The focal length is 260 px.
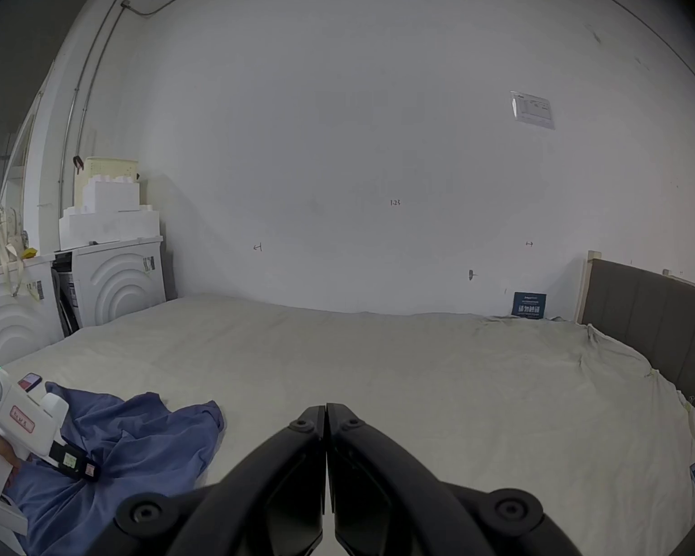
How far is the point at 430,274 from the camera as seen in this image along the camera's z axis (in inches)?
41.99

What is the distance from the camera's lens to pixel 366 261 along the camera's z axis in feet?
3.649

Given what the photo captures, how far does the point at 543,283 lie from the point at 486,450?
3.153 ft

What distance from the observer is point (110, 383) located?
0.407 metres

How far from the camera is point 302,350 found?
70.5cm

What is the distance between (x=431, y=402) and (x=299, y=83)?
1.383m

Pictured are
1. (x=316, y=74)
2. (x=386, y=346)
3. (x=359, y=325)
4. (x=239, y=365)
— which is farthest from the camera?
(x=316, y=74)

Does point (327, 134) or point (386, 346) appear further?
point (327, 134)

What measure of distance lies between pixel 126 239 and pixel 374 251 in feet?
4.105

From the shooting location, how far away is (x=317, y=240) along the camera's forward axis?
1.141 metres

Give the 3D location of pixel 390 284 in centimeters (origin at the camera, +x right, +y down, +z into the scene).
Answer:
(18.8, 2.7, 110.7)

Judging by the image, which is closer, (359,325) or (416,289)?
(359,325)

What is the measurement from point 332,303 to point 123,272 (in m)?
1.062

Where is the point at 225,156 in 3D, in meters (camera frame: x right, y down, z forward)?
(-0.629, -0.651, 1.161)

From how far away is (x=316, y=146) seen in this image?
106.9cm

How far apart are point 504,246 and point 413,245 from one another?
0.412 metres

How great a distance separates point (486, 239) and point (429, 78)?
2.524 ft

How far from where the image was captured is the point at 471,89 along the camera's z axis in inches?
34.57

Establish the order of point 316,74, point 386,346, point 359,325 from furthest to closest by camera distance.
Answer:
1. point 316,74
2. point 359,325
3. point 386,346

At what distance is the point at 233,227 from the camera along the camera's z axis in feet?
3.991

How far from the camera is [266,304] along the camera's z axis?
1.148 metres

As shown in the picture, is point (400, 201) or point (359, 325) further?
point (400, 201)

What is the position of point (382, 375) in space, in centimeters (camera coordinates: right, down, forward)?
(8.4, 22.9, 57.7)
